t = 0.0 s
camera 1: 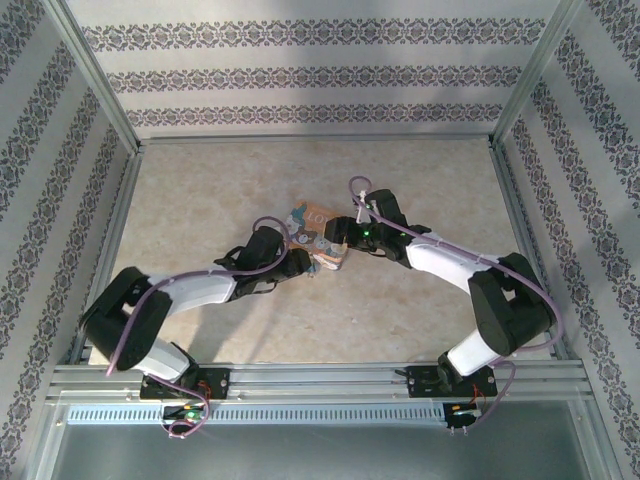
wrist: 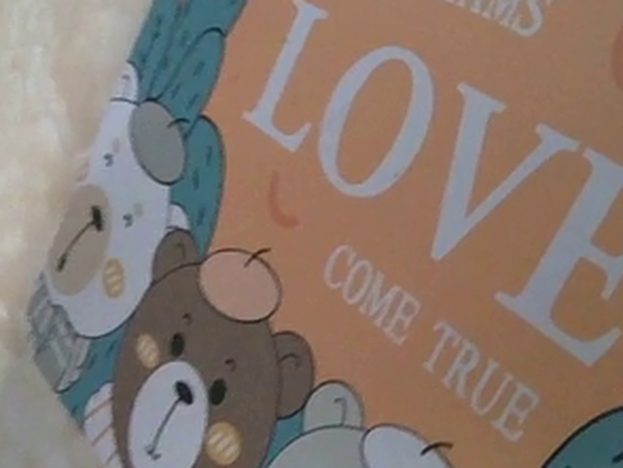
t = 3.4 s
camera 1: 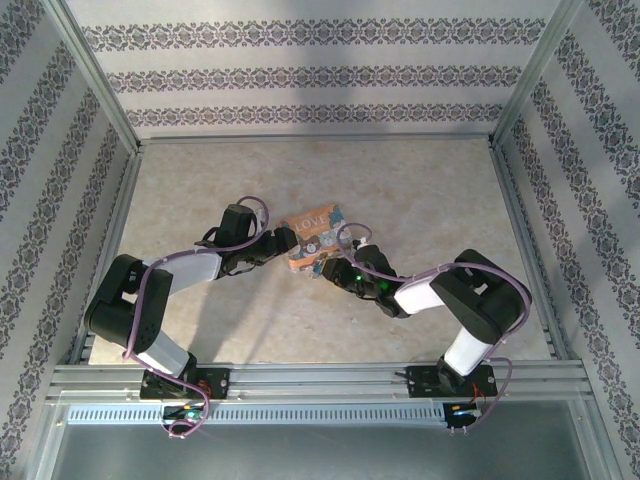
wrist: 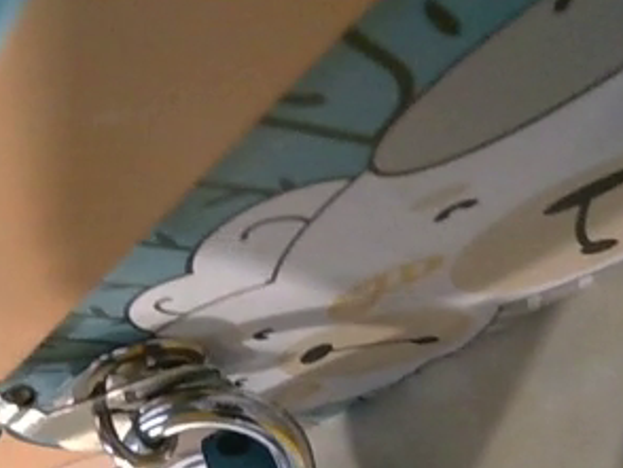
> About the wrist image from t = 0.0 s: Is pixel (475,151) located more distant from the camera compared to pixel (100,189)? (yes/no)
No
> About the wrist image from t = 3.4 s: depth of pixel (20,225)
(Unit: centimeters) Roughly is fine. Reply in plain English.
I'd estimate 6 cm.
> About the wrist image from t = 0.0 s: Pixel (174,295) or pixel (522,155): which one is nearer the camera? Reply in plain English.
Pixel (522,155), by the look of it.
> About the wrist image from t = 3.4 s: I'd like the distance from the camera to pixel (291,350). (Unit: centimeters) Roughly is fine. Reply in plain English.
About 9 cm.
